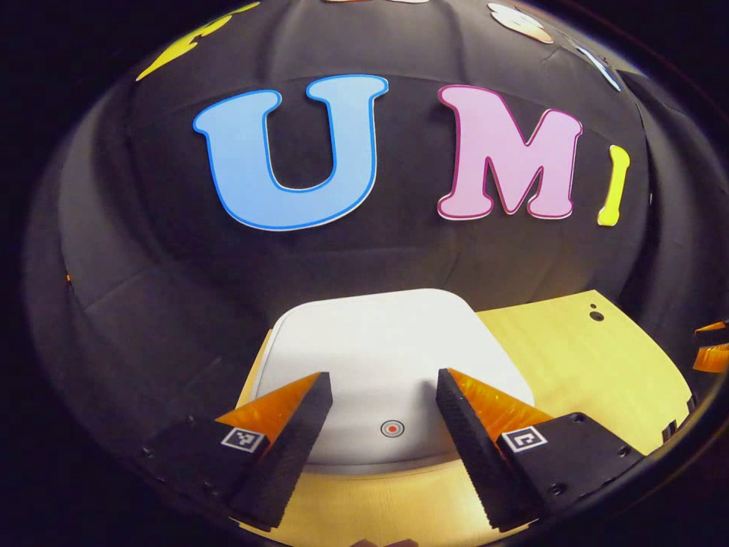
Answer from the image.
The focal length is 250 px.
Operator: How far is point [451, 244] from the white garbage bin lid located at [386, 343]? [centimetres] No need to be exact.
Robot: 33 centimetres
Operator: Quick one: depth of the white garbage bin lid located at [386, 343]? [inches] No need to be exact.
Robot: 8 inches
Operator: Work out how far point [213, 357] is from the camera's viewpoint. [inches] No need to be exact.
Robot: 23 inches
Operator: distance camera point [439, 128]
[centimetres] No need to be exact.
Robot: 33 centimetres
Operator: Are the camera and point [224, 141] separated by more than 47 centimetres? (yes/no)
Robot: no
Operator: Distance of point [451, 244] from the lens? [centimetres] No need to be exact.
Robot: 47 centimetres
